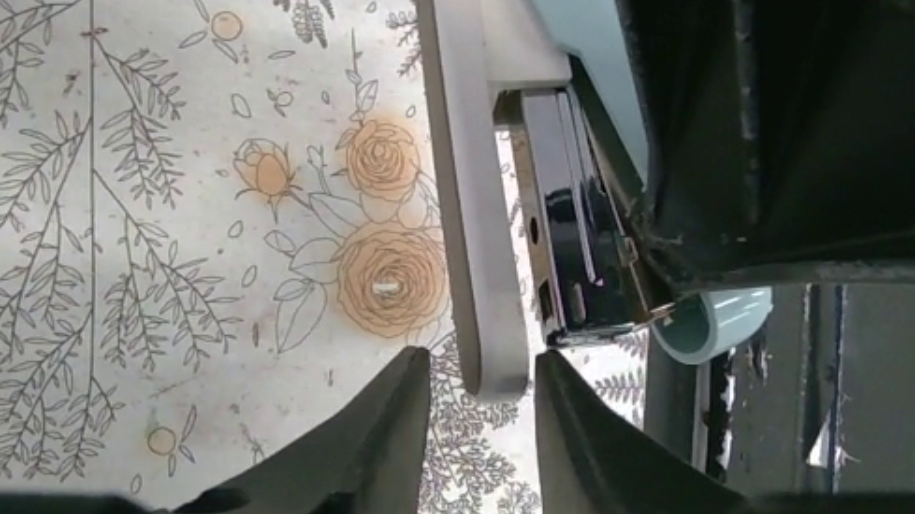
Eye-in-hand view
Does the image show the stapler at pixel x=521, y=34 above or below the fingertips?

above

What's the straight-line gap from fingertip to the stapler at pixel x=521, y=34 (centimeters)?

6.6 cm

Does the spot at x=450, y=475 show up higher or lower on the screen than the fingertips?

lower

